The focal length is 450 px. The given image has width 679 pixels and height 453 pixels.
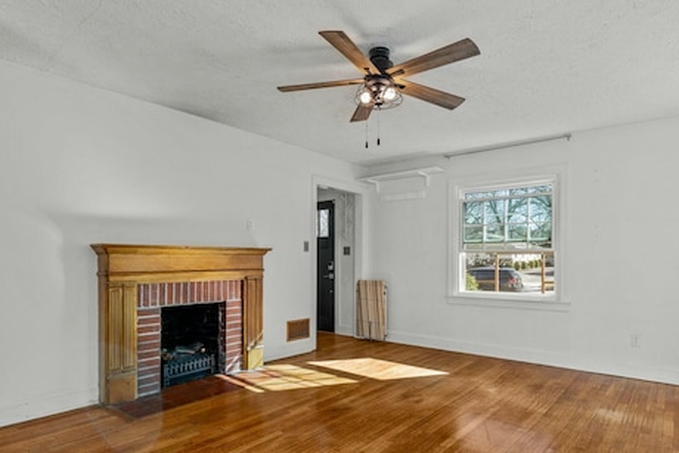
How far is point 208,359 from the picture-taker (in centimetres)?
436

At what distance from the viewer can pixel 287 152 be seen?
5307 mm

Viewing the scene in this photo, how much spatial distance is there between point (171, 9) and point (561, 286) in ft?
14.7

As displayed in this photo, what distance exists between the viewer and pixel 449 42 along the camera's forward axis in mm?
2865

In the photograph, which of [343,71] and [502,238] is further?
[502,238]

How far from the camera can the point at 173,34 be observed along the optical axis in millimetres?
2805

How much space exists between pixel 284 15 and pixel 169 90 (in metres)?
1.57

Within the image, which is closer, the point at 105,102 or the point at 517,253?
the point at 105,102

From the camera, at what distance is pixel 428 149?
5.57 metres

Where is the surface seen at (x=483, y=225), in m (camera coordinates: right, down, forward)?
(1.78, -0.01, 5.56)

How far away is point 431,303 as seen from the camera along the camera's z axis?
5805mm

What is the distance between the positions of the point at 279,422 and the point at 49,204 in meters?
2.34

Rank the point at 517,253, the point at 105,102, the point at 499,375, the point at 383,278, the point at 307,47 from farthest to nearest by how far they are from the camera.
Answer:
the point at 383,278 > the point at 517,253 > the point at 499,375 > the point at 105,102 > the point at 307,47

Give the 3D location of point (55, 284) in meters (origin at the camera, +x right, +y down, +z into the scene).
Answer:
(-2.13, 0.44, 3.31)

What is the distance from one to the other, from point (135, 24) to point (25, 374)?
2.50 metres

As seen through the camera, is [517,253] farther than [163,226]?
Yes

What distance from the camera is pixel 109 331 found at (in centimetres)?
345

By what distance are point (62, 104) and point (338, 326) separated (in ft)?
15.1

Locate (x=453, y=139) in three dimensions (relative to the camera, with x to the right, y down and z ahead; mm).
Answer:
(1279, -962, 5077)

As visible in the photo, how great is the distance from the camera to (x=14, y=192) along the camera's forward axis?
3.14 metres

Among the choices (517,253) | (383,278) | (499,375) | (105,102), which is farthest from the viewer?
(383,278)

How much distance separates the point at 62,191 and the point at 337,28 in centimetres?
238

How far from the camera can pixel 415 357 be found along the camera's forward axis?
513 centimetres
